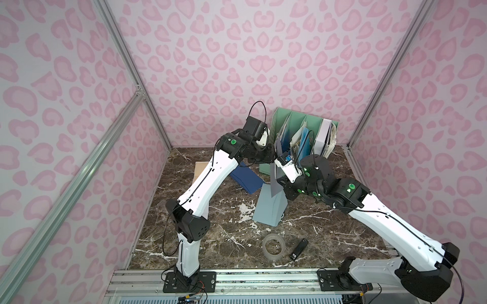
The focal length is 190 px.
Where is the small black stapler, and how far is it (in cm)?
(299, 248), 80.9 cm
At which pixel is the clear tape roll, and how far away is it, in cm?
(274, 245), 84.5 cm
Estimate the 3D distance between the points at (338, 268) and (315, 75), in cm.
85.2
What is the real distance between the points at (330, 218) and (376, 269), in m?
0.377
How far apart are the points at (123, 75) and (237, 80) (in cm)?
51.1
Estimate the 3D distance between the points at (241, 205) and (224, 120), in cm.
51.0
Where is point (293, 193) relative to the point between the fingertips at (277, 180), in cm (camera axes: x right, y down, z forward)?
3.8, 3.1, -9.1
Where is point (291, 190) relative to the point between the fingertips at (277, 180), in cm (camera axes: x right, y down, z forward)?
2.8, 2.0, -9.8
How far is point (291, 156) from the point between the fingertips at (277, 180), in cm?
15.8
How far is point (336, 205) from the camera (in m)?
0.465
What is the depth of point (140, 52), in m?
0.844
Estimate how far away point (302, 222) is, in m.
0.910
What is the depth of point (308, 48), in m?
0.847
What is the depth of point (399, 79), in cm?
87.1
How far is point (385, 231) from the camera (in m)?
0.428
